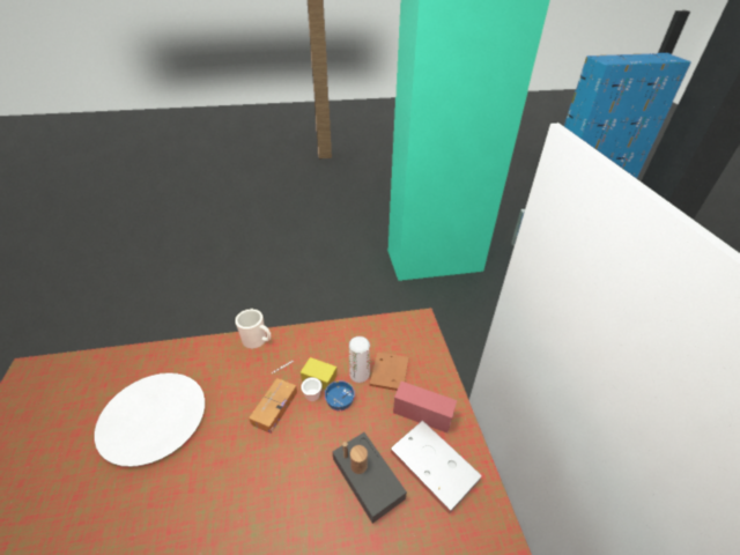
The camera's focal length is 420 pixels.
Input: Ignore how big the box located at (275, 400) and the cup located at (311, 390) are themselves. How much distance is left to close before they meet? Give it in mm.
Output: 18 mm
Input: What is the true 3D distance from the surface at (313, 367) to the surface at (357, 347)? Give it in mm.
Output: 151 mm
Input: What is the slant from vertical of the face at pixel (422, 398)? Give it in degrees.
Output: 90°
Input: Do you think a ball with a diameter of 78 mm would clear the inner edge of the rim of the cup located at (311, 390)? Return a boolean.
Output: false
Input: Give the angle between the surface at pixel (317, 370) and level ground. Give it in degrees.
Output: 1°
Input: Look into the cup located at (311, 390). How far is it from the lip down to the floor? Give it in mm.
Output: 37 mm
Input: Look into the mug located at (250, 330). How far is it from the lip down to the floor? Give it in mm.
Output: 86 mm
